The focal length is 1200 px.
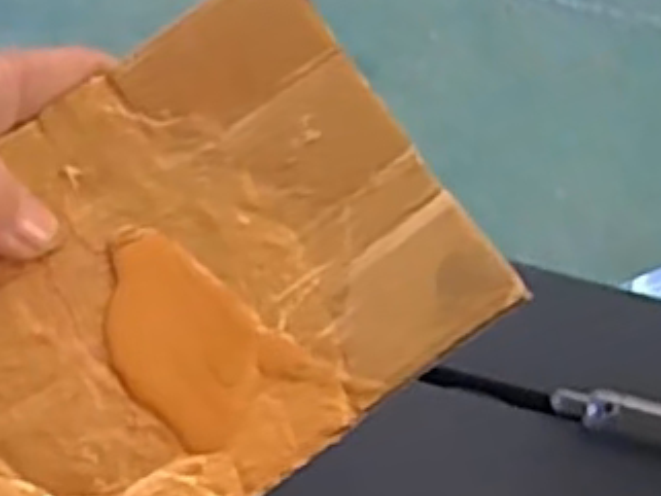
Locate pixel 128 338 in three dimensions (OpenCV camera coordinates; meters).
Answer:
(-0.051, 0.023, 0.303)

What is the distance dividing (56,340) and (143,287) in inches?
1.01

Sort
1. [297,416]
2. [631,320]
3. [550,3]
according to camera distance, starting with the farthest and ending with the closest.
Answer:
[550,3] > [631,320] > [297,416]

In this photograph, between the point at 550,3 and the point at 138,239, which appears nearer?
the point at 138,239

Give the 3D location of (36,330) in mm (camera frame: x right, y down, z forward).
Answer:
(-74, 21, 299)

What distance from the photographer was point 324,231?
1.042 feet

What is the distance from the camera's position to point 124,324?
304mm

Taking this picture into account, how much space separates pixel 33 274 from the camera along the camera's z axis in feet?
0.993

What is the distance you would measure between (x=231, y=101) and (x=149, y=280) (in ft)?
0.174

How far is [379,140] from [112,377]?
3.67 inches

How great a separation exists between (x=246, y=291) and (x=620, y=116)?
1.186 metres

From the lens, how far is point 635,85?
1.427m

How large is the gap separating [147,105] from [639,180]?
3.926 feet

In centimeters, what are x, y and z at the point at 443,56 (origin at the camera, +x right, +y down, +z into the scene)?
(13.3, -22.6, 143.0)

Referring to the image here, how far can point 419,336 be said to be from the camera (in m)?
0.308

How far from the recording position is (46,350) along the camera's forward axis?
29.8 centimetres

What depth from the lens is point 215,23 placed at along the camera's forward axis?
31.5 centimetres

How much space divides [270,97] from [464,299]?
0.242ft

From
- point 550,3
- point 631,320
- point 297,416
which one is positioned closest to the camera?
point 297,416

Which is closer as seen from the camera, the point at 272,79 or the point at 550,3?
the point at 272,79

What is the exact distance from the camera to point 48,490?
0.291 m

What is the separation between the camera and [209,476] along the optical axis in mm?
297

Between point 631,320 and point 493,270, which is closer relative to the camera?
point 493,270
